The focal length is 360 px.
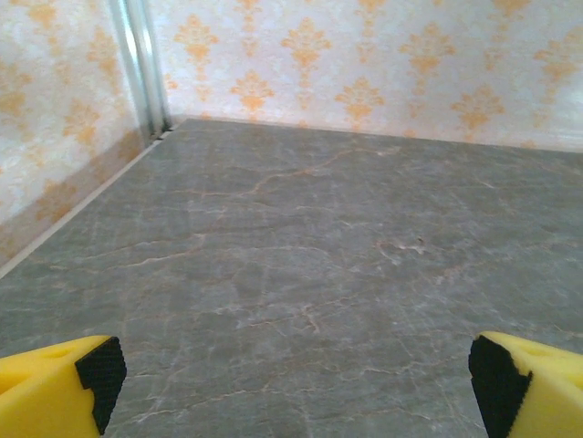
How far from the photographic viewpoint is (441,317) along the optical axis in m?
0.232

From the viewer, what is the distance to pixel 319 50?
431 mm

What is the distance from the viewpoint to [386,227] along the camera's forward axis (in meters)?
0.307

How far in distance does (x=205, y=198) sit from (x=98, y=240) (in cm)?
10.0

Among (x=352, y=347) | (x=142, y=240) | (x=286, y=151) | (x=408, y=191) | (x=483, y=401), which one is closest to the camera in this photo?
(x=483, y=401)

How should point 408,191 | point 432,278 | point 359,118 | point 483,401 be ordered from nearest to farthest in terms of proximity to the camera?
point 483,401 < point 432,278 < point 408,191 < point 359,118

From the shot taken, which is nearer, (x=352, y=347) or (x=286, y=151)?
(x=352, y=347)

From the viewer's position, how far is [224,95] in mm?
488

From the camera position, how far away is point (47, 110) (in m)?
0.357

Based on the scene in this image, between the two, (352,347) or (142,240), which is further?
(142,240)

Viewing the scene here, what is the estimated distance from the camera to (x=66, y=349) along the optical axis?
0.273 ft

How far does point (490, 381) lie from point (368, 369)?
127mm

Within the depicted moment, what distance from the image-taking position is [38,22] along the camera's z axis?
0.328 meters

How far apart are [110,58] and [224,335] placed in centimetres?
37.9

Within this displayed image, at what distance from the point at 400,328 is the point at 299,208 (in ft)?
0.473

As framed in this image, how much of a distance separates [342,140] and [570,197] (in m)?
0.241

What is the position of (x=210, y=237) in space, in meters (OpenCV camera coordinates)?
(-0.067, 0.015, 0.296)

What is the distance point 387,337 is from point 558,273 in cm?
14.9

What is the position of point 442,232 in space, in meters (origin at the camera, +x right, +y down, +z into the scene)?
(0.127, 0.011, 0.303)

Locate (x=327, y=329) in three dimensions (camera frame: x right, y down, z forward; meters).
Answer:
(0.023, 0.069, 0.224)

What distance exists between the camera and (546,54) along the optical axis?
1.268ft

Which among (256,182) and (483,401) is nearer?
(483,401)

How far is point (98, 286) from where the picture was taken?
0.827 feet
